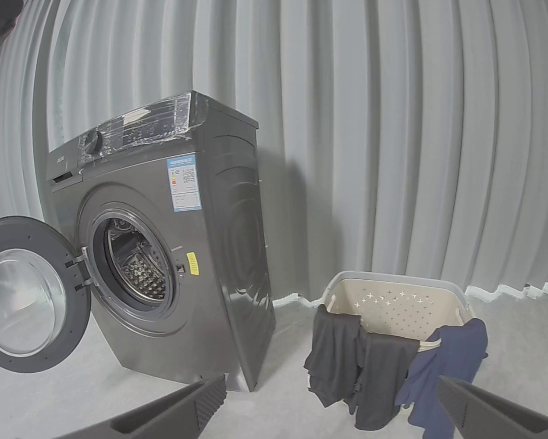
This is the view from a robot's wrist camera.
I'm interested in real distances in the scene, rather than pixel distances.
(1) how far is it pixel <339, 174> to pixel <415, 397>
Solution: 893 mm
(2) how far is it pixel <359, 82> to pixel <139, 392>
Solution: 1463 mm
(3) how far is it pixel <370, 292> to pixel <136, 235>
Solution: 933 mm
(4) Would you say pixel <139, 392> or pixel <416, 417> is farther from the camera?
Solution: pixel <139, 392>
